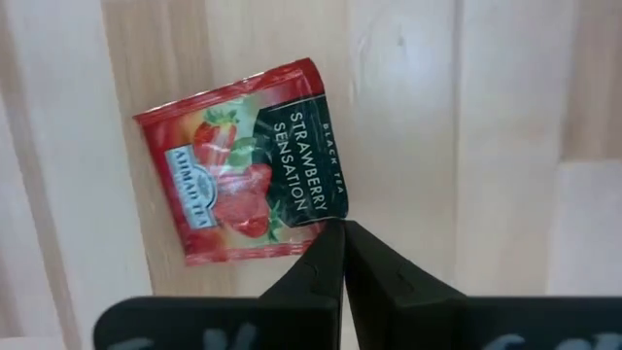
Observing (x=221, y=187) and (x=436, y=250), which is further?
(x=436, y=250)

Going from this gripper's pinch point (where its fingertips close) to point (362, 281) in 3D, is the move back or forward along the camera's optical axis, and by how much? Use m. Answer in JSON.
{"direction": "back", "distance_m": 0.031}

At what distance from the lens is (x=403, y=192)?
0.131 meters

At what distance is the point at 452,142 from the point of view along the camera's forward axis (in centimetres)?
12.7

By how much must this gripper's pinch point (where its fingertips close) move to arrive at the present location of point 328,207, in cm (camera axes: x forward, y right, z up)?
(0.4, -0.5, 0.8)

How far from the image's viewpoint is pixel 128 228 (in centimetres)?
13.2

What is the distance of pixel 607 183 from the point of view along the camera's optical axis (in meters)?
0.132

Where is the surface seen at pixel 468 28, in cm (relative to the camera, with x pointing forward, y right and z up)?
(11.8, 5.9, 5.6)

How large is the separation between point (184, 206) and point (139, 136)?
0.033 meters

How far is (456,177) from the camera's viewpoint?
0.427 ft

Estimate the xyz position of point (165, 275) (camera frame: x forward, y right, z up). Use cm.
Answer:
(13.6, -6.4, -4.3)

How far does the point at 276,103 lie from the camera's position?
10.7 centimetres

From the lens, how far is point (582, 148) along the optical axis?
0.422 ft

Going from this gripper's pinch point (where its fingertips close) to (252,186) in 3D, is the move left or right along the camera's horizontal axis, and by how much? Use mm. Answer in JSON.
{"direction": "left", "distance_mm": 32}

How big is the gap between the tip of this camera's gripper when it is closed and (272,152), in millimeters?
37

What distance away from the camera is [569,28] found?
0.119 meters

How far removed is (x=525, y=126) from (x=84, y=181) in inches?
7.07

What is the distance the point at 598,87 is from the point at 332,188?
0.113 m

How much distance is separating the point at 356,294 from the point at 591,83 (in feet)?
0.411

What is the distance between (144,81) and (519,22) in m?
0.144

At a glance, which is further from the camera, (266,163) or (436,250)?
(436,250)

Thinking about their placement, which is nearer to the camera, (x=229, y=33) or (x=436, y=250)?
(x=229, y=33)

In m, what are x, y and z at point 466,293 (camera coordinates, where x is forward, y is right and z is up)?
(0.142, 0.070, -0.052)

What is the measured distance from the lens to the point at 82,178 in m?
0.127

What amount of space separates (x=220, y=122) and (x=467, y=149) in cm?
9.7
